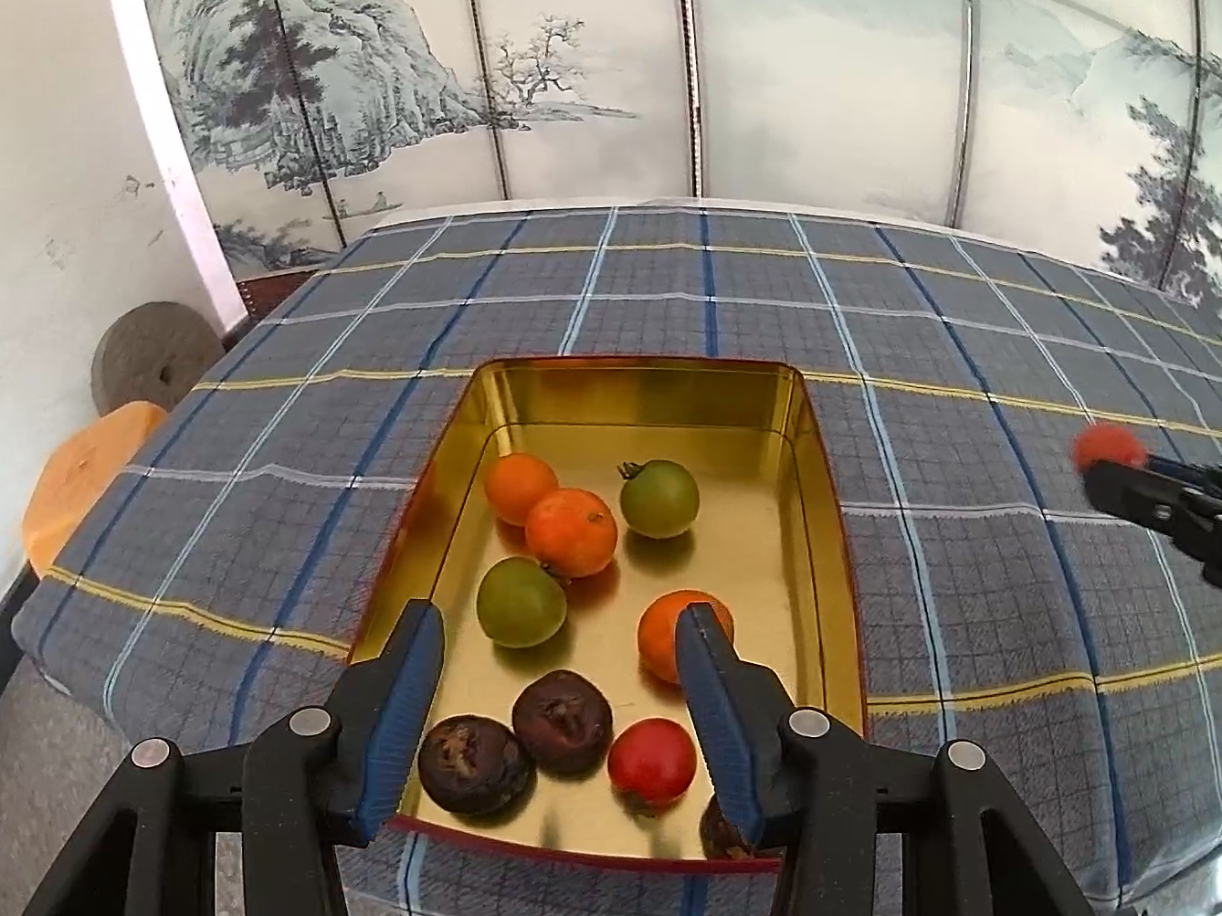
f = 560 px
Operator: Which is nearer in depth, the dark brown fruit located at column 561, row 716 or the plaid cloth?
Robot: The dark brown fruit.
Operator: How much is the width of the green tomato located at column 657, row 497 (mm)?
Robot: ~36 mm.
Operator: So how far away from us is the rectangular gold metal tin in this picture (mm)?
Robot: ~254 mm.
